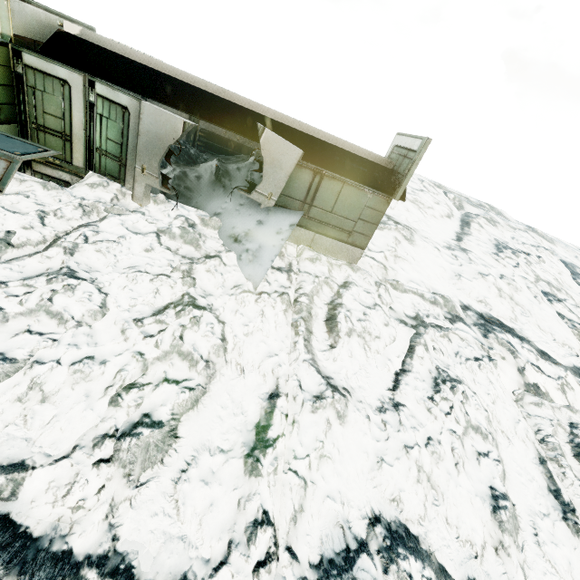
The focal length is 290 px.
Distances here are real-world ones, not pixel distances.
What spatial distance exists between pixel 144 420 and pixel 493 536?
20.3ft

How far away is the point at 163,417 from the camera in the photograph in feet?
14.7

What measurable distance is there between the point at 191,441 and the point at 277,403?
157 cm

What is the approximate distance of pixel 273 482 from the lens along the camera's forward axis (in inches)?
174

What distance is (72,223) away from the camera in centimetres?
684

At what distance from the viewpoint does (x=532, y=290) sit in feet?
46.1

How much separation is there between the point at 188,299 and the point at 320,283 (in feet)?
12.6

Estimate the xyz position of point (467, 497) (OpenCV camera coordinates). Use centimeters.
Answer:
(326, 382, 533)

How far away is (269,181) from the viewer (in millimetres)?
8641

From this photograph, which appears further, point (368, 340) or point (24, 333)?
point (368, 340)

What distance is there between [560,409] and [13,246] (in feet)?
46.4

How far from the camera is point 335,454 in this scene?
508 cm

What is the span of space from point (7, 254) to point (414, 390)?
905 centimetres

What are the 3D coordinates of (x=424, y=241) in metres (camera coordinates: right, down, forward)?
(6.44, -2.32, 13.88)

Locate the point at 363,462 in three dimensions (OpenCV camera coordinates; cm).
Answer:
(132, 310, 520)

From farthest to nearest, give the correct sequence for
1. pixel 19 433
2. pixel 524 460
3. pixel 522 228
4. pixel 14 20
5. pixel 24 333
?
pixel 522 228
pixel 14 20
pixel 524 460
pixel 24 333
pixel 19 433

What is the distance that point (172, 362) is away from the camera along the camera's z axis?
5.20m

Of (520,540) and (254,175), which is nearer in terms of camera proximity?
(520,540)

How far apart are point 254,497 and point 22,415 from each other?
3419mm

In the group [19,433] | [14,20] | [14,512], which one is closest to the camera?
[14,512]

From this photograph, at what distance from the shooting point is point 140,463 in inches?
159

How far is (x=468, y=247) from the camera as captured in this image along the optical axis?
15539mm

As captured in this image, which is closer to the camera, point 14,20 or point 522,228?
point 14,20
